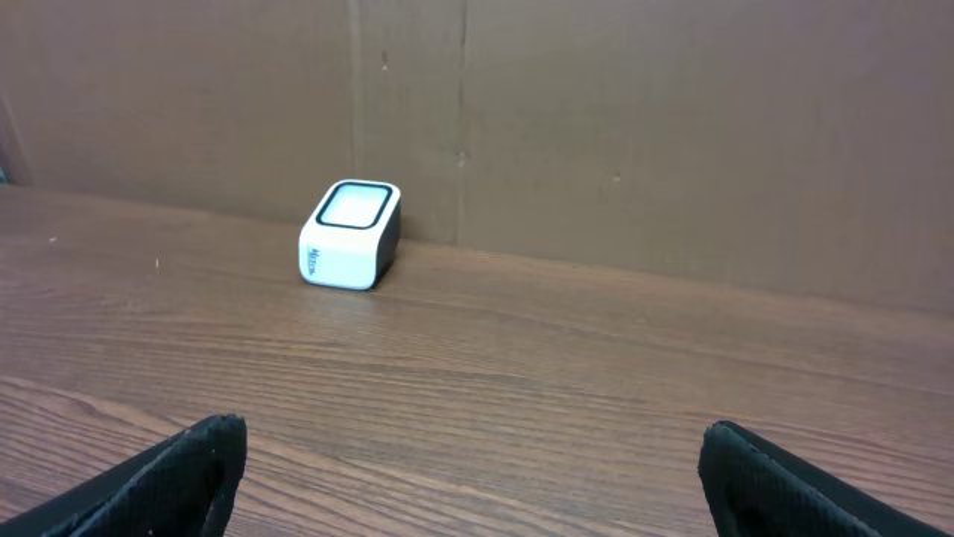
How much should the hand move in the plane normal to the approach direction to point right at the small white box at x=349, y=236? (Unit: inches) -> left: 5.3 inches, down: 4.5 inches
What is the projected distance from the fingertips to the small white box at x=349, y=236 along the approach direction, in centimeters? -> around 41.2 centimeters
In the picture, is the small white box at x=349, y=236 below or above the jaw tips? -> above
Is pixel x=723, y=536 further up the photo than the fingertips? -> no
